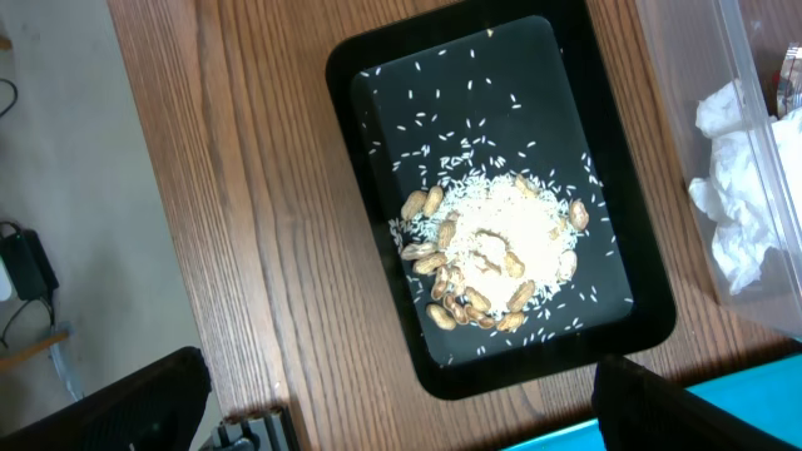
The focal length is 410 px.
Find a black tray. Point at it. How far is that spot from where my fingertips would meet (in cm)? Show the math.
Where the fingertips would meet: at (398, 370), depth: about 9.5 cm
Black tray: at (628, 326), depth: about 31.3 cm
Ahead = object depth - fingertip depth = 31.3 - 9.5 = 21.8 cm
Right of the fingertips: about 17.6 cm
Down from the fingertips: about 4.4 cm
Distance = sqrt(ahead^2 + right^2 + down^2) = sqrt(21.8^2 + 17.6^2 + 4.4^2) = 28.4 cm
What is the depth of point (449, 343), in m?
0.329
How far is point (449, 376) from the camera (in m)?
0.323
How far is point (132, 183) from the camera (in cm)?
118.0
